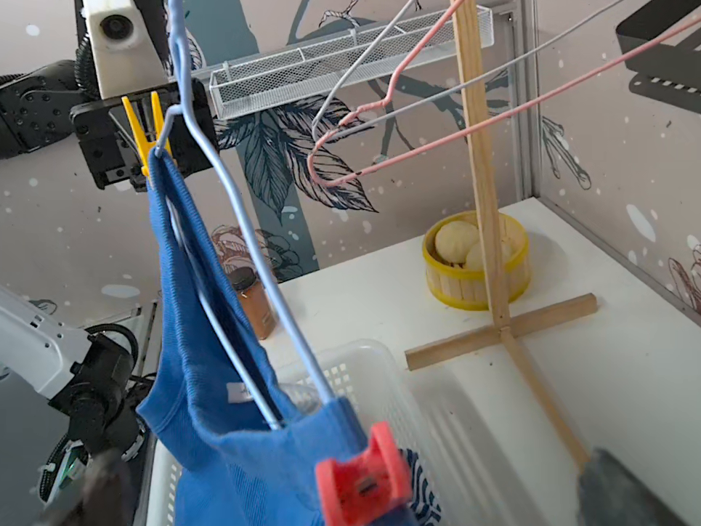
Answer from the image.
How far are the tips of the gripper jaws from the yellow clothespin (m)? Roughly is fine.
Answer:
0.31 m
